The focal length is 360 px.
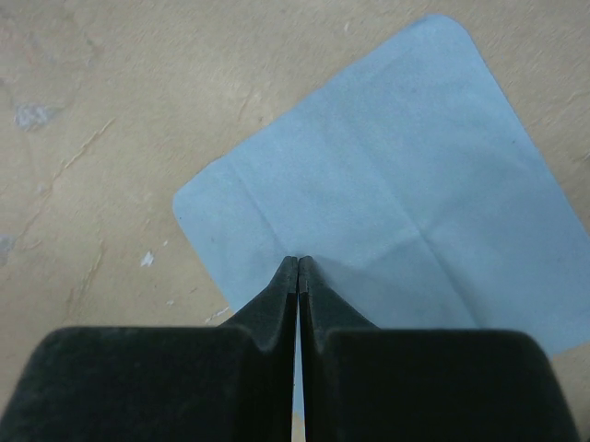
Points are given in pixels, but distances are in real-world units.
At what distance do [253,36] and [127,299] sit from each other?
133 mm

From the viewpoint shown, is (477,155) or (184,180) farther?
(184,180)

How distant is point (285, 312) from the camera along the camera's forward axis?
0.09 metres

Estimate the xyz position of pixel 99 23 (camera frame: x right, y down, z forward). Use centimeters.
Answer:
(-8.7, -8.7, 15.4)

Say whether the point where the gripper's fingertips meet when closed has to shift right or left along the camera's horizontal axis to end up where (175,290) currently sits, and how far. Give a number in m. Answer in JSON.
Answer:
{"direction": "left", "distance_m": 0.057}

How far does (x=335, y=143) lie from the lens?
0.468 ft

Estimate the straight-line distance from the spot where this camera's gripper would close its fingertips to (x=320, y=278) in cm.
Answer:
3.3

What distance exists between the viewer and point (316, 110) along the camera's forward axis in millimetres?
142

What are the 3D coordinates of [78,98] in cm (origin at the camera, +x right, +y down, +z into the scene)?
(-10.0, -5.7, 16.2)

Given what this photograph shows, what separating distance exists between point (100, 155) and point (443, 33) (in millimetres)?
152

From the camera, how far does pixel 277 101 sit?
0.473 ft

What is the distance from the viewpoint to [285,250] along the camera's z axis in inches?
6.08

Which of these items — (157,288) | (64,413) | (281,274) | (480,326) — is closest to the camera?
(64,413)

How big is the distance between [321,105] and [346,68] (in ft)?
0.05

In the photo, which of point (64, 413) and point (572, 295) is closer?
point (64, 413)

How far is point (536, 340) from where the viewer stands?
0.14 m

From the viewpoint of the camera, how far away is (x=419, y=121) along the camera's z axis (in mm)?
135

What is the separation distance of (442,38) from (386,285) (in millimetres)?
95

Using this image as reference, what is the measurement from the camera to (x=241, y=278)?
16.1cm

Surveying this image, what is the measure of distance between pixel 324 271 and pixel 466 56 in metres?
0.10

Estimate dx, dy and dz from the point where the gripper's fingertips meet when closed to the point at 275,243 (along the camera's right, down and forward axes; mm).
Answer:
(-10, -8, 5)

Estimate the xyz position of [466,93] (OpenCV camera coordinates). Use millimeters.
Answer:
(60, -48, 130)

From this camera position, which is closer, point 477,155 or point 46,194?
point 477,155

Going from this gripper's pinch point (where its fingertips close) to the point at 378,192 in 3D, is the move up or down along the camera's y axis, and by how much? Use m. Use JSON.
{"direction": "up", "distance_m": 0.029}

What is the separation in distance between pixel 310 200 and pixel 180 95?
0.232ft

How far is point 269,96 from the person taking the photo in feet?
0.47

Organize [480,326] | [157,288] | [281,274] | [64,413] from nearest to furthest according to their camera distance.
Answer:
1. [64,413]
2. [281,274]
3. [480,326]
4. [157,288]
